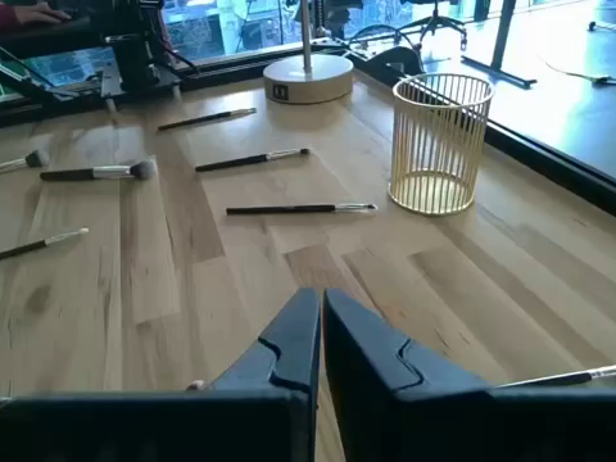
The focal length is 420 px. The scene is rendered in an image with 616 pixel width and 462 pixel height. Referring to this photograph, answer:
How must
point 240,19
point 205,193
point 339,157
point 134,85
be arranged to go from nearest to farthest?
point 205,193, point 339,157, point 134,85, point 240,19

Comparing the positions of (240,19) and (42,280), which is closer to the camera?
(42,280)

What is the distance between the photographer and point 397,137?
37.1 centimetres

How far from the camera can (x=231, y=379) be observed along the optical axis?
0.060 metres

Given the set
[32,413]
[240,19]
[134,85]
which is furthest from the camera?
[240,19]

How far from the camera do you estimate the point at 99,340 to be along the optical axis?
281 mm

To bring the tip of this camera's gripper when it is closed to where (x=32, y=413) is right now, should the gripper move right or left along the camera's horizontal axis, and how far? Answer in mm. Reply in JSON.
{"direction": "left", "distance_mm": 27}

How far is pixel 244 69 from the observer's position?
72.0 centimetres

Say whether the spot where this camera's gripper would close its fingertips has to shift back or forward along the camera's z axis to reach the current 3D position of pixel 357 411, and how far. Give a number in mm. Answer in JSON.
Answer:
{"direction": "back", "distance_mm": 34}

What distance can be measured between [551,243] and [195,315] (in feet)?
0.921

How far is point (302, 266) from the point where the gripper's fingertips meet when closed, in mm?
224

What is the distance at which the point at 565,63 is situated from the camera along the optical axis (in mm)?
3139

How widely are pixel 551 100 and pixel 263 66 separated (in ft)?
8.244

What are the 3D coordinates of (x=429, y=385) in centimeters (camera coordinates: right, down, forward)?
(1.7, 2.2, 6.1)

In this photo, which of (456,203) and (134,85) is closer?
(456,203)

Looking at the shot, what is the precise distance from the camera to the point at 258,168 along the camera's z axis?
0.462 metres

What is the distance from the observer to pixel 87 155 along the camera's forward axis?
514 mm

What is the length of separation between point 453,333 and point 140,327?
0.700 ft

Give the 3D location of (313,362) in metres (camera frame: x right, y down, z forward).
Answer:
(0.001, 0.021, 0.068)

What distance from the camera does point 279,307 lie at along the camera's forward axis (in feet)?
0.980

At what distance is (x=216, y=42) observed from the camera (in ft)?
10.514

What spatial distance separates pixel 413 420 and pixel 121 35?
71.0 centimetres

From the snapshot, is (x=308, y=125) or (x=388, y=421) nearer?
(x=388, y=421)

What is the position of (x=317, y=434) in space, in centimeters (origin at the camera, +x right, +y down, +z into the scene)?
(0.5, 11.0, 22.5)

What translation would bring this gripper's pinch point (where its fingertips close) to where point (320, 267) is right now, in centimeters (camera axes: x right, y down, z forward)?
(0.5, 1.0, 22.1)

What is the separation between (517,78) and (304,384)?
3391 millimetres

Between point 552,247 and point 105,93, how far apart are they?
624 mm
